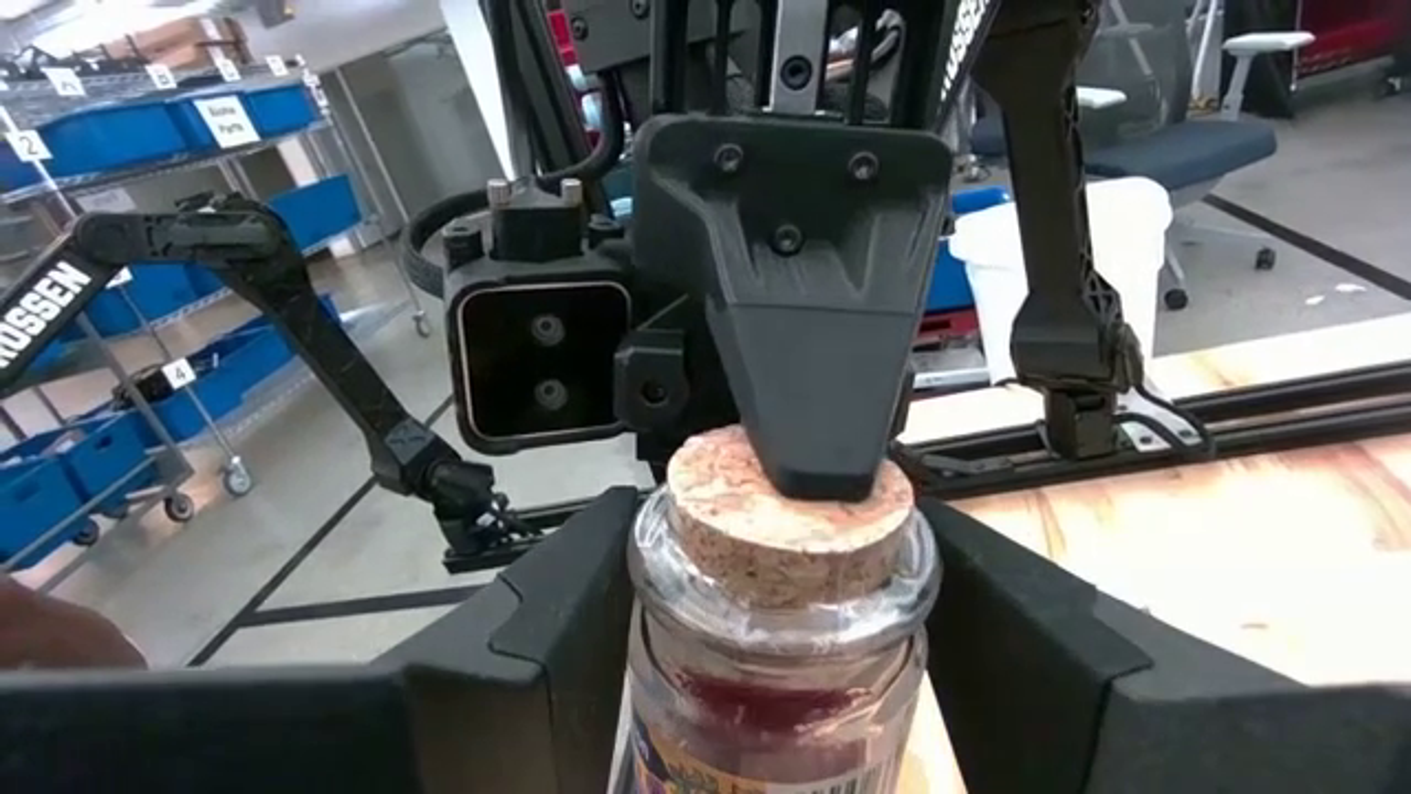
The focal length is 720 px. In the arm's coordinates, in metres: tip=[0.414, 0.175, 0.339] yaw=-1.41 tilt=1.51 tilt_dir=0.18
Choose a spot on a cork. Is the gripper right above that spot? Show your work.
Cork: pixel (737, 519)
Spot straight below the gripper: (777, 522)
Offset right in the image: about -0.002 m
Offset up in the image: about -0.023 m
Image right, in the arm's axes = (cos(yaw), sin(yaw)) = (cos(-1.41), sin(-1.41)) = (0.160, -0.987)
Image up, in the arm's axes = (-sin(yaw), cos(yaw)) = (0.987, 0.160)
Move = offset right * image right + offset up * image up = -0.002 * (0.160, -0.987) + (-0.023) * (0.987, 0.160) = (-0.023, -0.002) m
Target = tip + move = (0.414, 0.175) + (-0.023, -0.002) = (0.391, 0.173) m
Distance to move = sqrt((-0.023)^2 + (-0.002)^2) = 0.023 m
Lined up (within 0.02 m)? 0.023 >= 0.02, so no
